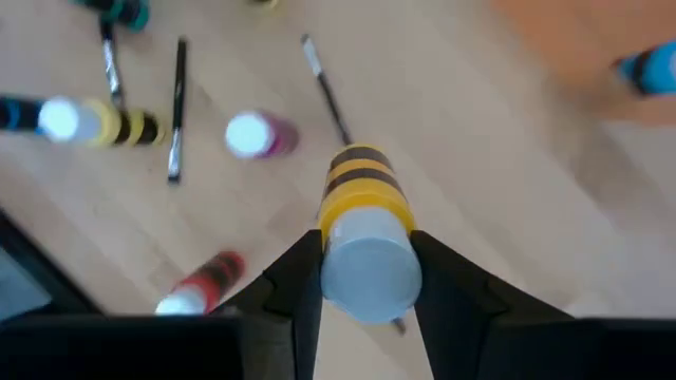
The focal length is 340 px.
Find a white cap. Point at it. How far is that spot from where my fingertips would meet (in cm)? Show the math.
Where the fingertips would meet: pixel (369, 246), depth ≈ 10.9 cm
White cap: pixel (249, 133), depth ≈ 21.6 cm
Ahead = object depth − fingertip depth = 21.6 − 10.9 = 10.7 cm
Right of the fingertips ≈ -6.5 cm
Down from the fingertips ≈ -5.3 cm
Straight-line distance = √(ahead² + right² + down²) = √(10.7² + (-6.5)² + (-5.3)²) = 13.6 cm
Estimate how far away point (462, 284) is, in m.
0.070
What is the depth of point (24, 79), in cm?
32.6
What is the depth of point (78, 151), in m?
0.331
